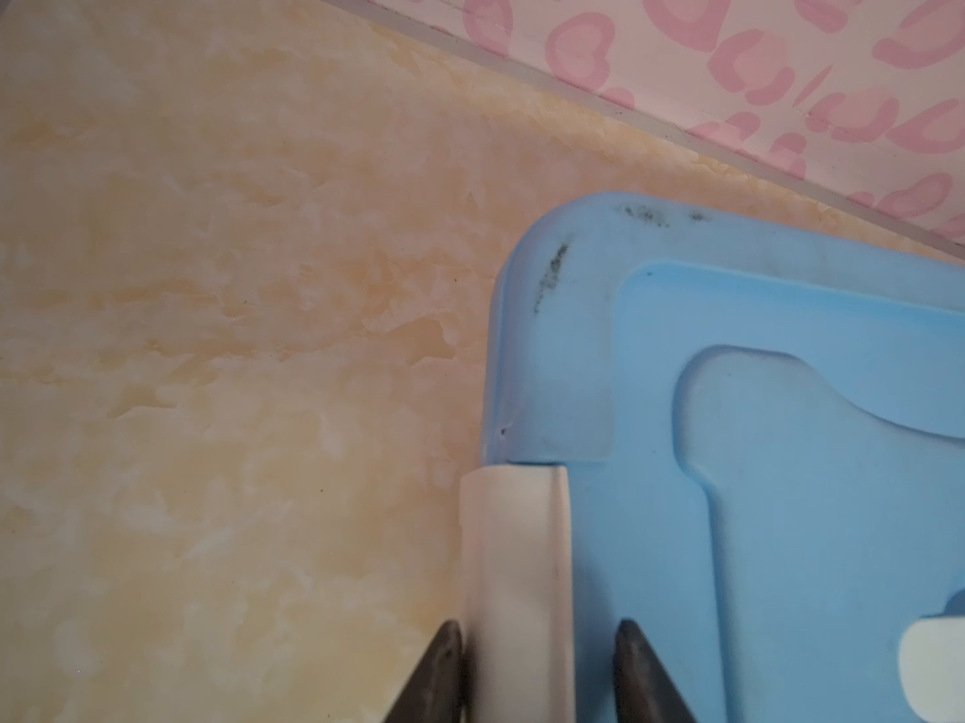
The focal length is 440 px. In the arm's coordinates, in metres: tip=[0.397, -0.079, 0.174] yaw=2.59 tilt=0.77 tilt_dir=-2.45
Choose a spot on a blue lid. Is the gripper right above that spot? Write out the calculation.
Blue lid: pixel (861, 440)
Where the gripper would land: (531, 649)
Error right in the image ≈ 0.103 m
Error up in the image ≈ 0.046 m
Image right, in the arm's axes = (cos(yaw), sin(yaw)) = (cos(2.59), sin(2.59)) = (-0.852, 0.524)
Image up, in the arm's axes = (-sin(yaw), cos(yaw)) = (-0.524, -0.852)
Move = error right × image right + error up × image up = 0.103 × (-0.852, 0.524) + 0.046 × (-0.524, -0.852) = (-0.112, 0.015) m
Target = tip + move = (0.397, -0.079) + (-0.112, 0.015) = (0.285, -0.064) m
Length of the move = √((-0.112)² + 0.015²) = 0.113 m
Lined up (within 0.02 m)? 0.113 ≥ 0.02, so no
